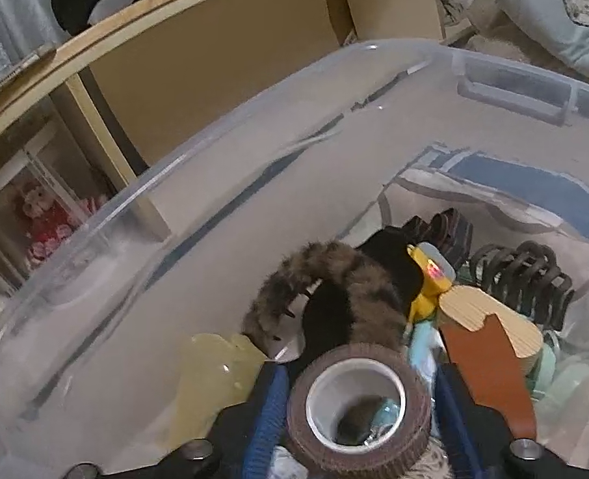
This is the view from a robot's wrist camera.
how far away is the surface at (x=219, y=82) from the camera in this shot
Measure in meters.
0.748m
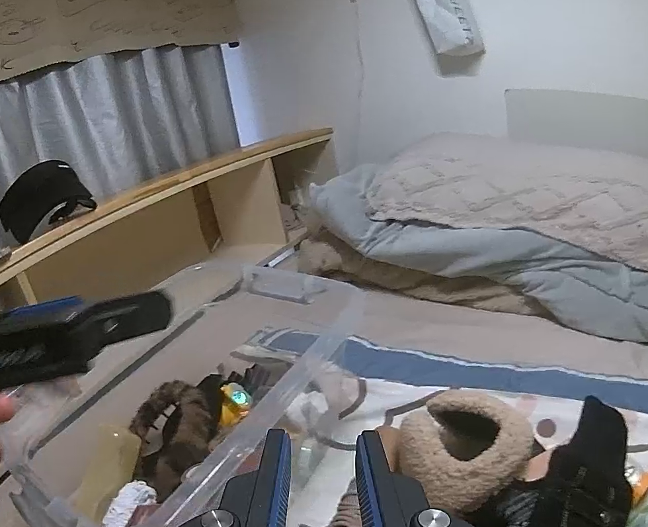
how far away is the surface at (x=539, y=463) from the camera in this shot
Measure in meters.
0.319m
